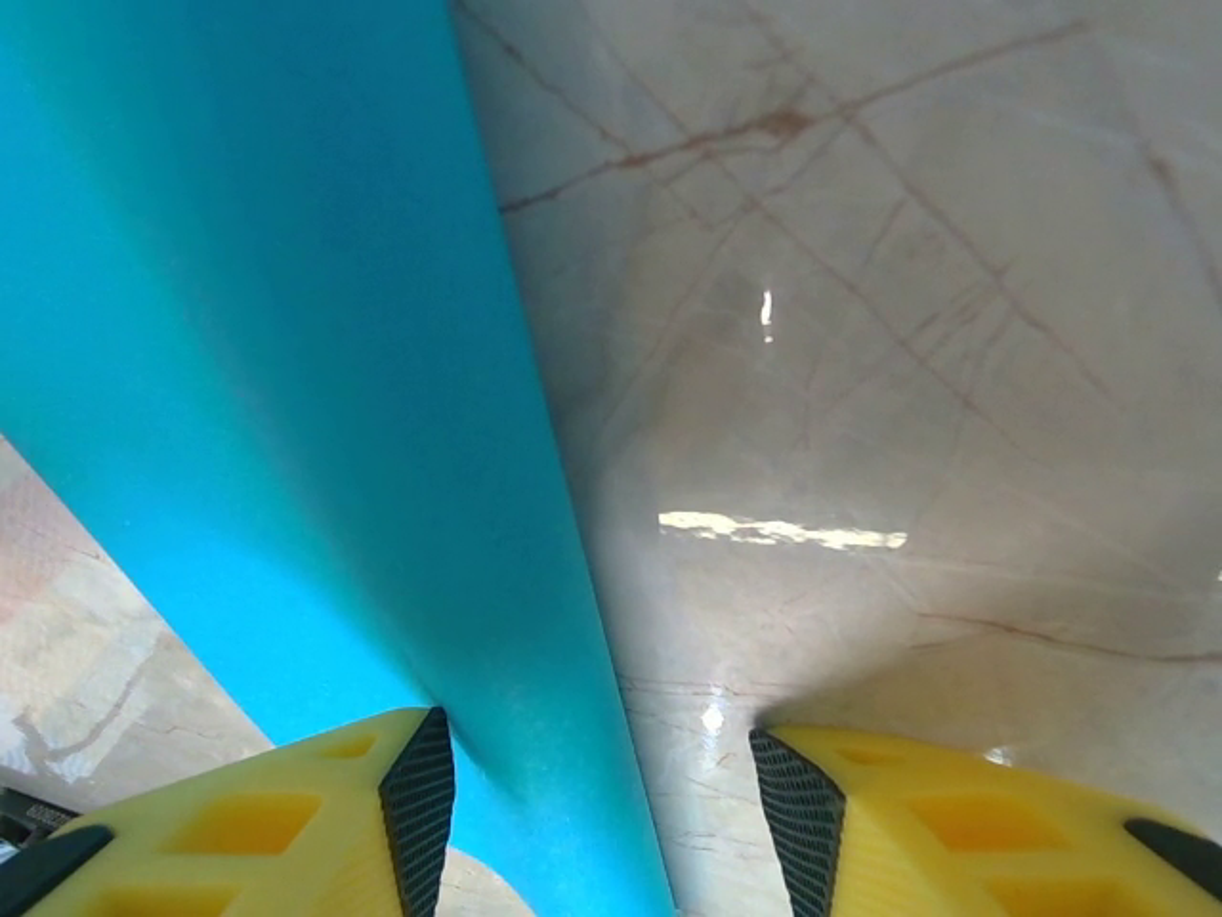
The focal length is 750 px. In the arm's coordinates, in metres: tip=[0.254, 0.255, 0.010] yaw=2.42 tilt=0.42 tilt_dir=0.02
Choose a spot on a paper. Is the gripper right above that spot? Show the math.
Paper: pixel (287, 384)
Where the gripper would land: (618, 730)
Offset right in the image ~ -0.029 m
Offset up in the image ~ 0.049 m
Image right, in the arm's axes = (cos(yaw), sin(yaw)) = (cos(2.42), sin(2.42)) = (-0.751, 0.661)
Image up, in the arm's axes = (-sin(yaw), cos(yaw)) = (-0.661, -0.751)
Move = offset right * image right + offset up * image up = -0.029 * (-0.751, 0.661) + 0.049 * (-0.661, -0.751) = (-0.011, -0.056) m
New position = tip + move = (0.254, 0.255) + (-0.011, -0.056) = (0.243, 0.199) m
Length of the move = sqrt((-0.011)**2 + (-0.056)**2) = 0.057 m
Lined up (within 0.02 m)? 0.057 >= 0.02, so no
